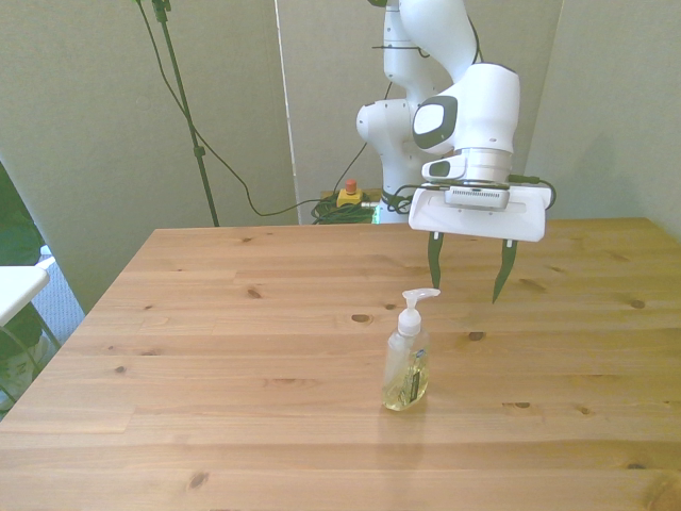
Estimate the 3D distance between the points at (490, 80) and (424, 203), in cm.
19.4
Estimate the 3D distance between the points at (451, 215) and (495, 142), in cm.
12.0
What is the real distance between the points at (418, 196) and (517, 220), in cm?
14.7
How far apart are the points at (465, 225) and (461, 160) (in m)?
0.096
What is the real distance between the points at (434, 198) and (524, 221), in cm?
13.2
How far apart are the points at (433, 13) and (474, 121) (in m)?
0.240
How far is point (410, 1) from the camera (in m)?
0.713
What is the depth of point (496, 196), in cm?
61.3
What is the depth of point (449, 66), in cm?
77.3
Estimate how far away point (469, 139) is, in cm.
60.5
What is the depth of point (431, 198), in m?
0.648
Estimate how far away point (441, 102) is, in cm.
63.6
